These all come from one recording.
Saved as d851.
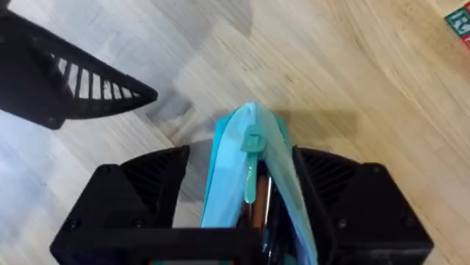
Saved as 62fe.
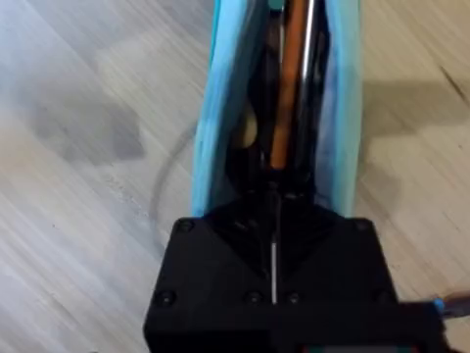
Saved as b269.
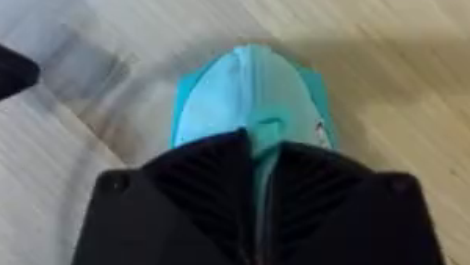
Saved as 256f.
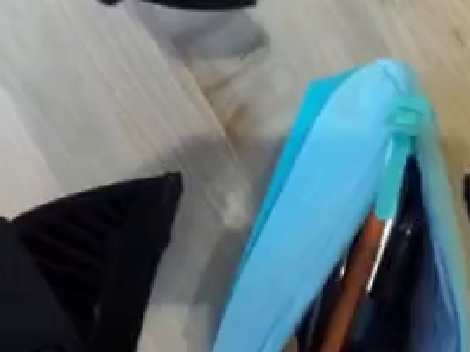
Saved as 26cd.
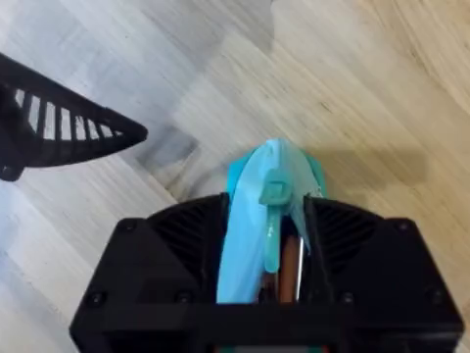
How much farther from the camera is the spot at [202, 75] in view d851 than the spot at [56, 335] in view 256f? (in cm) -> 18.2
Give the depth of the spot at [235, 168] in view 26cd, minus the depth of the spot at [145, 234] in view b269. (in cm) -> 15.8
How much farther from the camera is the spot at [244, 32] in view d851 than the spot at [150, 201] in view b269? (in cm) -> 16.7
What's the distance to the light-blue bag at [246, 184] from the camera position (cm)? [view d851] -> 20.3
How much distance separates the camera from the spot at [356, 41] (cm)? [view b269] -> 30.7
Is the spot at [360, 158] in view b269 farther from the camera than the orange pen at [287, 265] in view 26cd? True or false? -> true
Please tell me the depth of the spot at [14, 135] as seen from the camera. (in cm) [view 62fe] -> 28.3
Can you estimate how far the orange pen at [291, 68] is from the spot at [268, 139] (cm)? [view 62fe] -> 4.3
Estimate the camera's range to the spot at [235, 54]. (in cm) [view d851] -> 30.3
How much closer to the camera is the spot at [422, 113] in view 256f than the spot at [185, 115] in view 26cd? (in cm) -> 4.8
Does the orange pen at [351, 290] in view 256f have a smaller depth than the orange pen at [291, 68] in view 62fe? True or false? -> false
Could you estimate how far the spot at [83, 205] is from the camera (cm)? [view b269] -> 31.4
